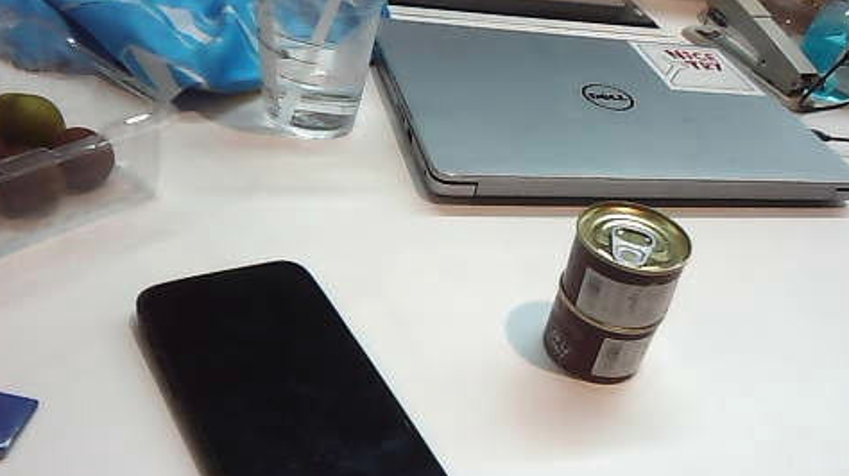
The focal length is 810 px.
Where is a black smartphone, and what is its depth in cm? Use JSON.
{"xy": [289, 416], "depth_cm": 33.5}
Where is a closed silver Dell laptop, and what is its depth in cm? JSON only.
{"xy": [611, 115], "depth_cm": 58.8}
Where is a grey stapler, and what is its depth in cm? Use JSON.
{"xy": [754, 43], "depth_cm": 74.6}
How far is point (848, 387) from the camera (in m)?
0.441
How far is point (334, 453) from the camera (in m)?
0.326
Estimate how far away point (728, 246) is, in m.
0.527
